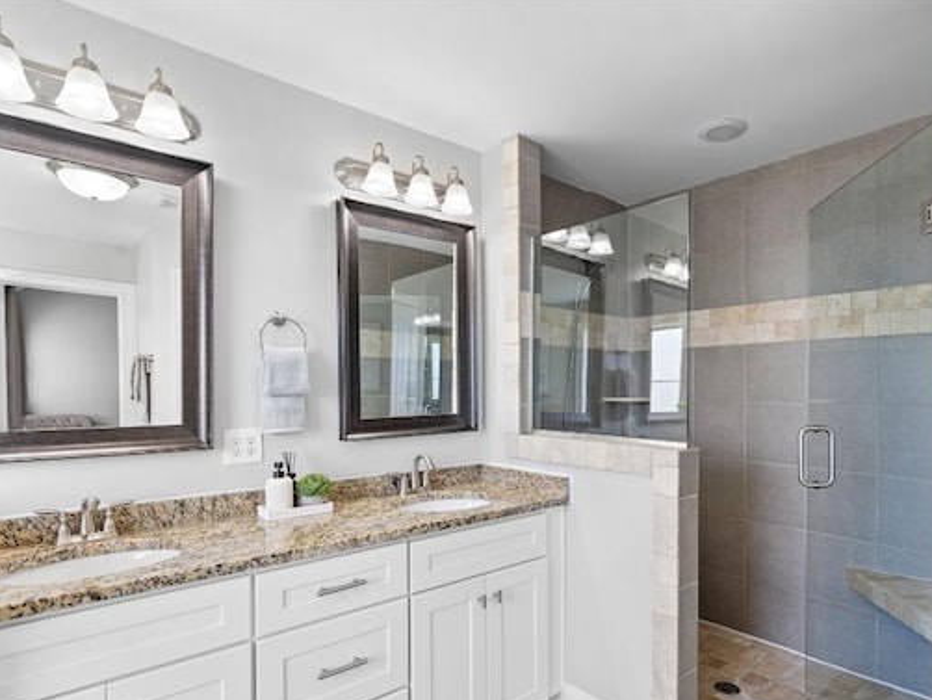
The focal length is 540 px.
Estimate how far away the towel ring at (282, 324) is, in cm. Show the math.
Endpoints: (258, 331), (306, 331)
Physical size ≈ 17.9 cm
Apparent size = 306 - 258 = 48 px
Distance from the camera = focal length × physical size / apparent size = 540 × 17.9 / 48 = 201.4 cm
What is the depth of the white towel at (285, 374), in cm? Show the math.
Endpoints: (285, 346), (285, 396)
Physical size ≈ 18.0 cm
Apparent size = 396 - 346 = 50 px
Distance from the camera = focal length × physical size / apparent size = 540 × 18.0 / 50 = 194.4 cm
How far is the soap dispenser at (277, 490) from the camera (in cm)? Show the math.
Endpoints: (279, 461), (279, 512)
Physical size ≈ 17.7 cm
Apparent size = 512 - 461 = 51 px
Distance from the camera = focal length × physical size / apparent size = 540 × 17.7 / 51 = 187.4 cm
